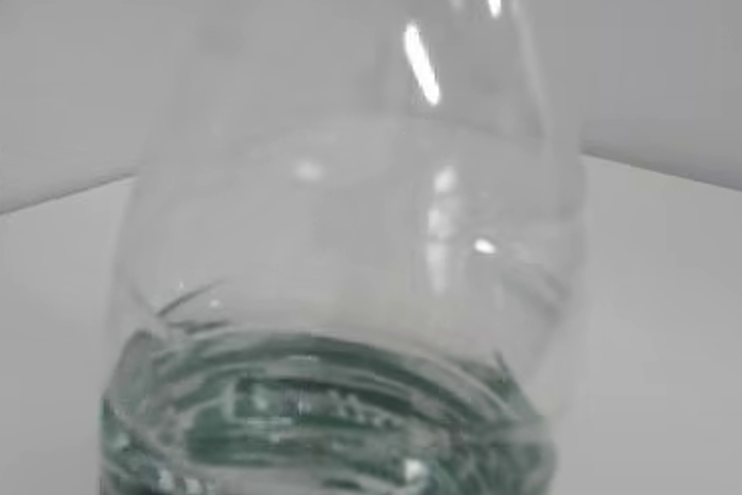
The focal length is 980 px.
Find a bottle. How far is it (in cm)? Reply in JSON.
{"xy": [344, 300], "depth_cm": 39.2}
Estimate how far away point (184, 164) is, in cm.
51.7
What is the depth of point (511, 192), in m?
0.56
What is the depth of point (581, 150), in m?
0.68
